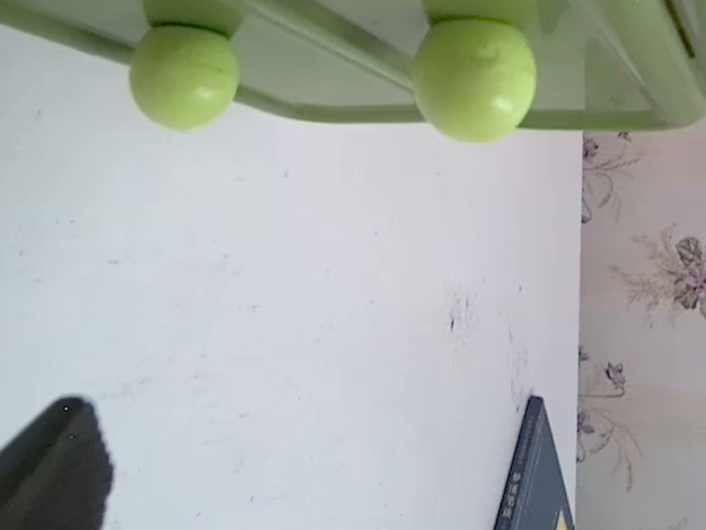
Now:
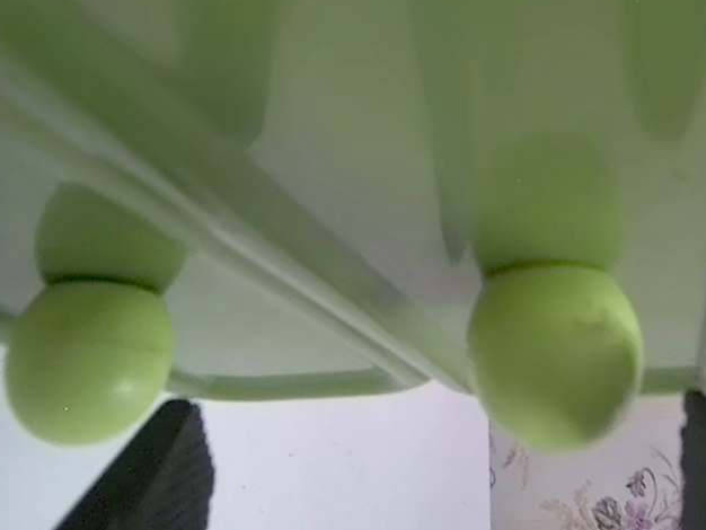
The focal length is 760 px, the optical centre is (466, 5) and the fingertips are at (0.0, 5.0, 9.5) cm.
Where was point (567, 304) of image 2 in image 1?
[470, 44]
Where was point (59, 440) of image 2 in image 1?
[161, 124]
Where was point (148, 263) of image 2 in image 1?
[217, 17]
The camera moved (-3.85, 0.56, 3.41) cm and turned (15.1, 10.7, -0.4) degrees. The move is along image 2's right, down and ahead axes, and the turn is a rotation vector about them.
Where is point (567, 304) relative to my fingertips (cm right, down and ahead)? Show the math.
Same point in image 1: (470, 44)
Lens distortion: small
Corrected for the turn = (470, 44) rotated by (-15.1, -10.7, 0.4) degrees = (321, 255)
Disparity in x = 321 − 567 = -246 px
Pixels from centre = 321 − 466 = -145 px
Depth = (focal length × move right − pixels from centre × move ahead) / disparity = (760 × (-3.85) − (-145) × 3.41) / (-246) = (-2926 − (-494.45)) / (-246) = -2431.55 / (-246) = 9.9 cm
Right of the camera ≈ 1.3 cm
Down from the camera ≈ 3.7 cm
From the fingertips = (right, down, depth) − fingertips = (1.3, 3.7, 9.9) − (0.0, 5.0, 9.5) = (1.3, -1.3, 0.4) cm
Between the fingers? maybe
